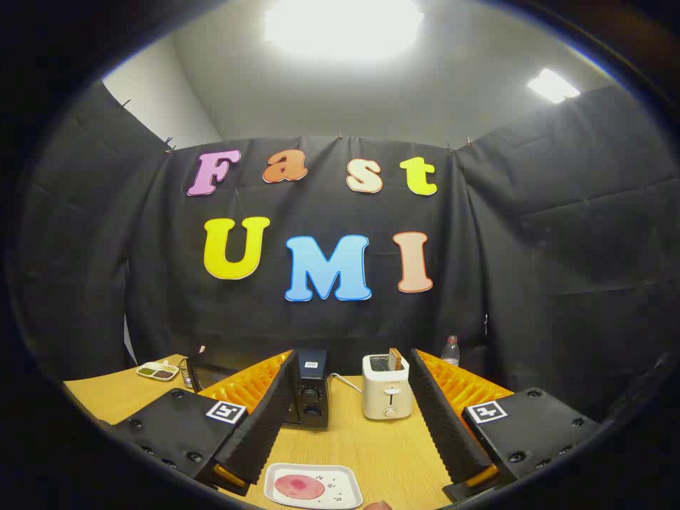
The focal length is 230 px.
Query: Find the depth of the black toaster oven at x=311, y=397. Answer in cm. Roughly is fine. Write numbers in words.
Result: Thirty-seven centimetres
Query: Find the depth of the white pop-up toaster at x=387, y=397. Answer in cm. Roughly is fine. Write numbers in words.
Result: Forty-one centimetres
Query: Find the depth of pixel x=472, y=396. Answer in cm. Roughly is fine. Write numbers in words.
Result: Seven centimetres
